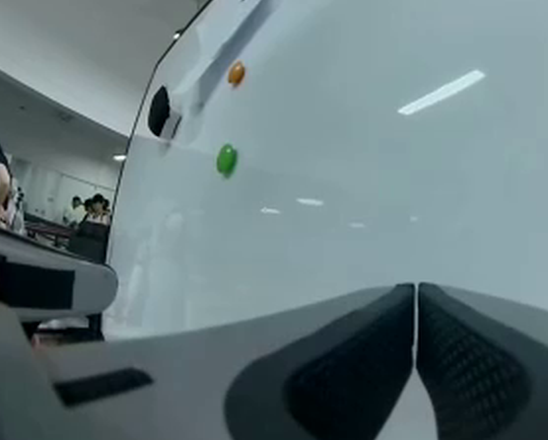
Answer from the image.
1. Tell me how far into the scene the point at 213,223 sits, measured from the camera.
Roughly 33.0 cm.
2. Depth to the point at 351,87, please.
Maybe 18.8 cm.
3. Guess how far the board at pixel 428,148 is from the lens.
13.3 cm, roughly.
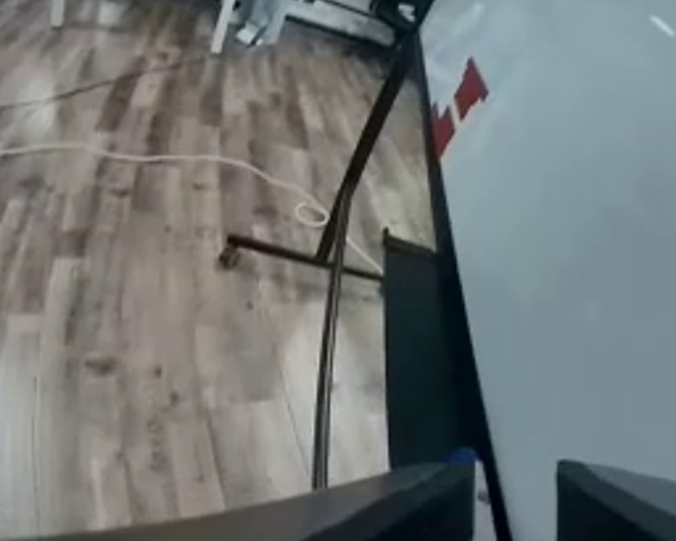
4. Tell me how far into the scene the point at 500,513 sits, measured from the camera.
Roughly 15.1 cm.
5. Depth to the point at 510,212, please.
Maybe 20.9 cm.
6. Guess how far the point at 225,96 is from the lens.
206.8 cm, roughly.
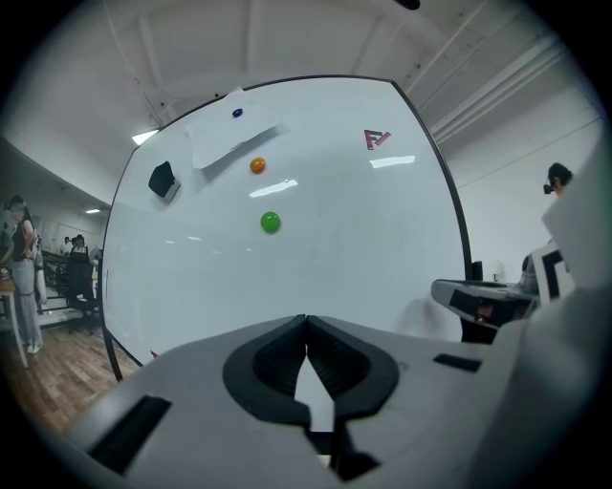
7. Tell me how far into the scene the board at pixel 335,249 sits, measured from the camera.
Roughly 20.7 cm.
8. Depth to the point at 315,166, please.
Maybe 23.4 cm.
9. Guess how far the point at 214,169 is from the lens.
26.1 cm, roughly.
